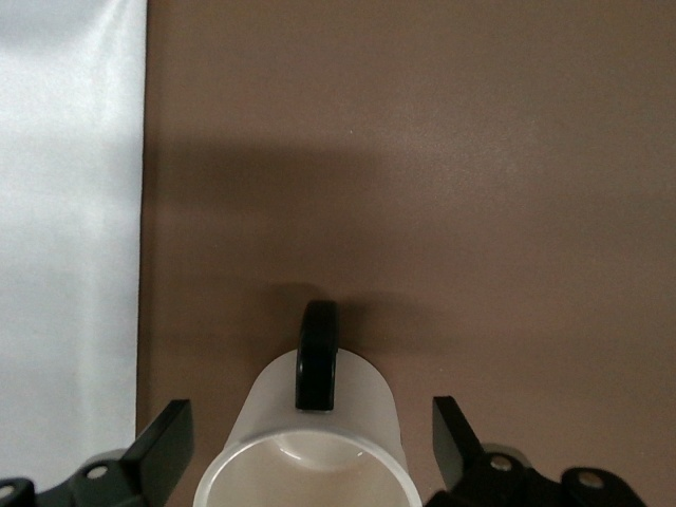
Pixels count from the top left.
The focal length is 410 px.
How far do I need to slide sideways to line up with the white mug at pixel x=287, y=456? Left 2.2 cm.
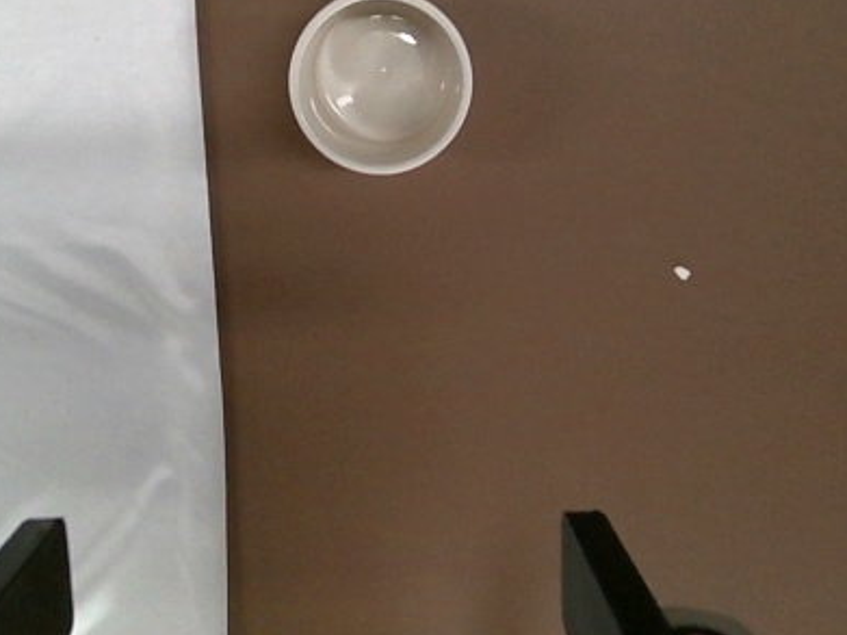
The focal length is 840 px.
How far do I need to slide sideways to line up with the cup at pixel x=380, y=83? Right 1.8 cm.
